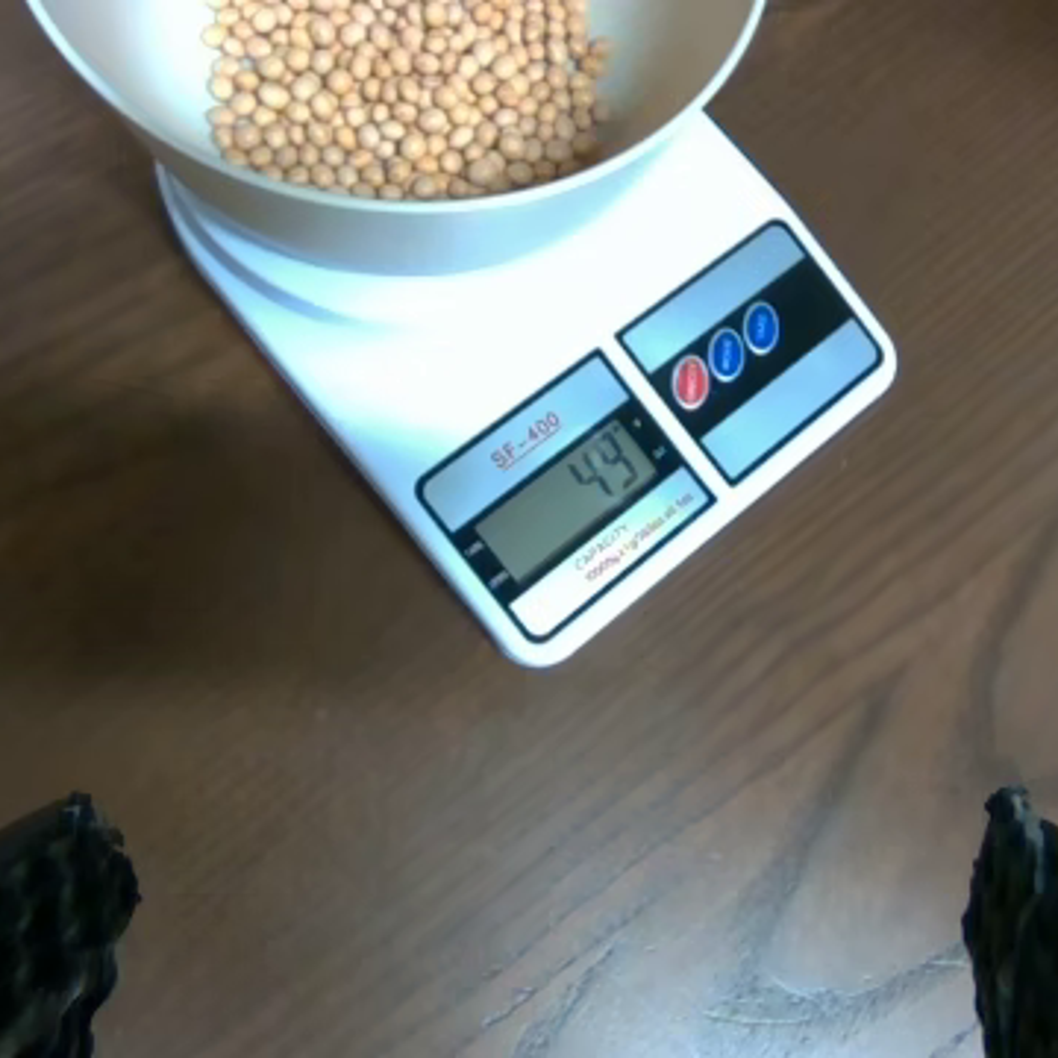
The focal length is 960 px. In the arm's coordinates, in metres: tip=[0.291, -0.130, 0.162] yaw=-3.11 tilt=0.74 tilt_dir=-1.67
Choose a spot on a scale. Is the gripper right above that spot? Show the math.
Scale: pixel (571, 398)
Going straight down, the gripper lands at: (474, 825)
Gap right in the picture ~ 0.023 m
Gap up in the picture ~ 0.116 m
Picture right, in the arm's axes = (cos(yaw), sin(yaw)) = (cos(-3.11), sin(-3.11)) = (-1.000, -0.032)
Picture up, in the arm's axes = (-sin(yaw), cos(yaw)) = (0.032, -1.000)
Move = gap right * picture right + gap up * picture up = 0.023 * (-1.000, -0.032) + 0.116 * (0.032, -1.000) = (-0.019, -0.117) m
Target = tip + move = (0.291, -0.130) + (-0.019, -0.117) = (0.272, -0.247) m
Distance to move = sqrt((-0.019)**2 + (-0.117)**2) = 0.119 m
Lined up (within 0.02 m)? 0.119 >= 0.02, so no
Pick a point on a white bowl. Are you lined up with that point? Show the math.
White bowl: pixel (351, 239)
Going straight down, the gripper lands at: (474, 825)
Gap right in the picture ~ -0.034 m
Gap up in the picture ~ 0.120 m
Picture right, in the arm's axes = (cos(yaw), sin(yaw)) = (cos(-3.11), sin(-3.11)) = (-1.000, -0.032)
Picture up, in the arm's axes = (-sin(yaw), cos(yaw)) = (0.032, -1.000)
Move = gap right * picture right + gap up * picture up = -0.034 * (-1.000, -0.032) + 0.120 * (0.032, -1.000) = (0.038, -0.119) m
Target = tip + move = (0.291, -0.130) + (0.038, -0.119) = (0.329, -0.249) m
Distance to move = sqrt(0.038**2 + (-0.119)**2) = 0.125 m
Lined up (within 0.02 m)? 0.125 >= 0.02, so no
